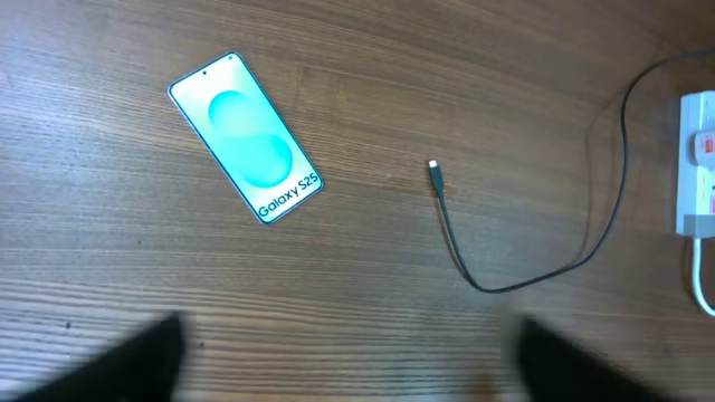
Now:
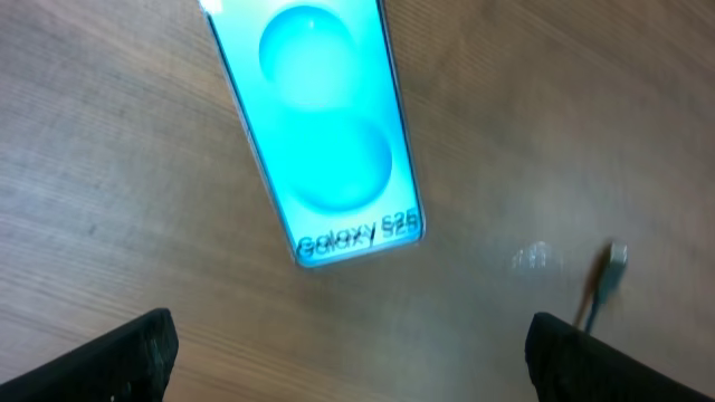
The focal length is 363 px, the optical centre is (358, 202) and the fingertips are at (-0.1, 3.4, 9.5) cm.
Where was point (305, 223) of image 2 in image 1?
[258, 198]
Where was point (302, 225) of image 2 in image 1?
[257, 199]
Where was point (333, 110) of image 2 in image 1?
[253, 134]
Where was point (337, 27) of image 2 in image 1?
[242, 96]
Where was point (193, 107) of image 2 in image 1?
[182, 156]
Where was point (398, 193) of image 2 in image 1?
[301, 167]
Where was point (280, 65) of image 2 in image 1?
[221, 119]
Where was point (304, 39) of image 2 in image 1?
[228, 105]
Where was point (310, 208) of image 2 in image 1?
[258, 188]
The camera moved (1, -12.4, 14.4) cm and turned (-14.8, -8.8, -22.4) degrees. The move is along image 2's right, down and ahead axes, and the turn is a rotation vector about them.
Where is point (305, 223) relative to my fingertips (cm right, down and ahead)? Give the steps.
In image 1: (258, 198)
Lens distortion: small
With the camera's turn undone = (258, 198) rotated by (14.8, 8.8, 22.4) degrees = (339, 77)
Parallax in y = 77 − 223 = -146 px
Pixels from centre = 77 − 202 = -125 px
Depth = (focal length × move down − pixels from centre × move ahead) / parallax = (363 × (-12.4) − (-125) × 14.4) / (-146) = (-4501.2 − (-1800)) / (-146) = -2701.2 / (-146) = 18.5 cm
Right of the camera = (x − centre x) × depth / focal length = (305 − 358) × 18.5 / 363 = -2.7 cm
Down from the camera = (y − centre y) × depth / focal length = (223 − 202) × 18.5 / 363 = 1.1 cm
From the fingertips = (right, down, depth) − fingertips = (-2.7, 1.1, 18.5) − (-0.1, 3.4, 9.5) = (-2.6, -2.3, 9.0) cm
Between the fingers? no
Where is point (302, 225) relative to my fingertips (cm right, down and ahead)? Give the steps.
In image 1: (257, 199)
Lens distortion: small
With the camera's turn undone = (257, 199) rotated by (14.8, 8.8, 22.4) degrees = (338, 78)
Parallax in y = 78 − 225 = -147 px
Pixels from centre = 78 − 202 = -124 px
Depth = (focal length × move down − pixels from centre × move ahead) / parallax = (363 × (-12.4) − (-124) × 14.4) / (-147) = (-4501.2 − (-1785.6)) / (-147) = -2715.6 / (-147) = 18.5 cm
Right of the camera = (x − centre x) × depth / focal length = (302 − 358) × 18.5 / 363 = -2.9 cm
Down from the camera = (y − centre y) × depth / focal length = (225 − 202) × 18.5 / 363 = 1.2 cm
From the fingertips = (right, down, depth) − fingertips = (-2.9, 1.2, 18.5) − (-0.1, 3.4, 9.5) = (-2.8, -2.2, 9.0) cm
Between the fingers? no
